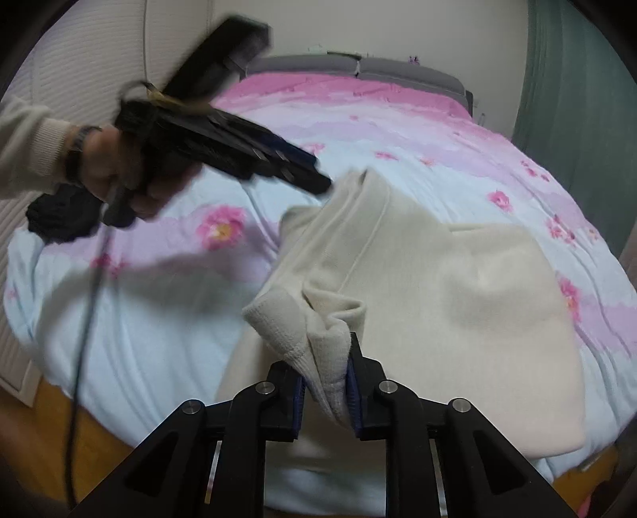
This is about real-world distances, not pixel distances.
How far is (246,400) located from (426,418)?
0.190 feet

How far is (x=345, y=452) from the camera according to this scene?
11.9cm

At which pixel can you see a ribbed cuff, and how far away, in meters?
[319,359], 0.089 meters

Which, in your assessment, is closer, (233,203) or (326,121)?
(233,203)

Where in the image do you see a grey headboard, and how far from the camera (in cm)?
(358,66), 136.7 cm

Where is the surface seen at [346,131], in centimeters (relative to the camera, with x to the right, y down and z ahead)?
(5.7, -32.7, 49.3)

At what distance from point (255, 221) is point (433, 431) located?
0.274 meters

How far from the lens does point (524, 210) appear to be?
1.155ft

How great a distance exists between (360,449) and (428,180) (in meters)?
0.378

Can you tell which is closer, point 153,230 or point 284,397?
point 284,397

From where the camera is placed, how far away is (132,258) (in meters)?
0.258

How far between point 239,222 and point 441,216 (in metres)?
0.261

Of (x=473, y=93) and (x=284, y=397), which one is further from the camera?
(x=473, y=93)

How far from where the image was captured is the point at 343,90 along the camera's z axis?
107.5cm

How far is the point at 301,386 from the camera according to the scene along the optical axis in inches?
3.16

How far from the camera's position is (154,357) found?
164mm

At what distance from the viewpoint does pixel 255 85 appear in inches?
45.18

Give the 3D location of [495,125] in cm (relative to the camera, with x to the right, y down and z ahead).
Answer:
(166.8, -142.1, 156.5)

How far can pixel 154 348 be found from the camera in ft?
0.557

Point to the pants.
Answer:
(458, 299)
